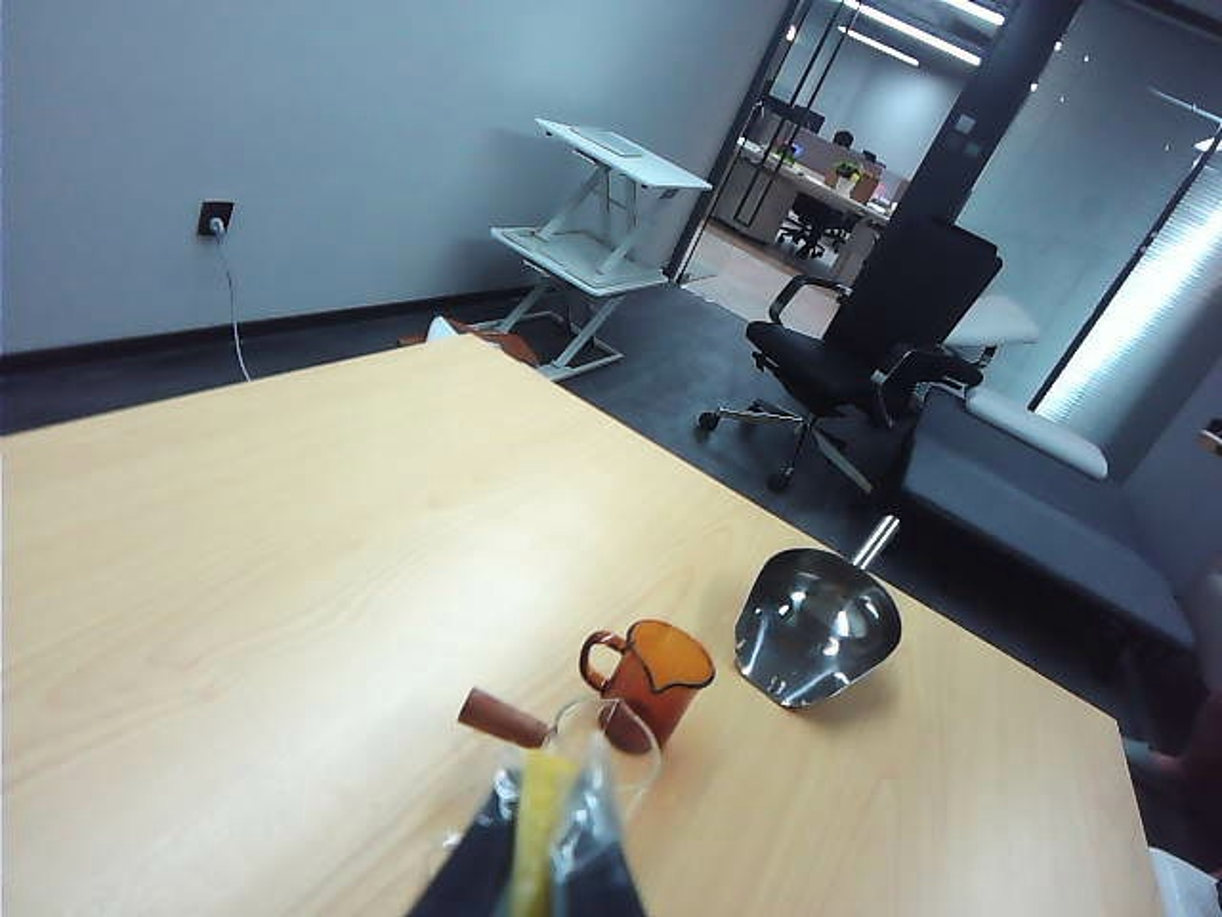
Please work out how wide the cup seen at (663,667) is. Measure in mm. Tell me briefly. It measures about 66 millimeters.
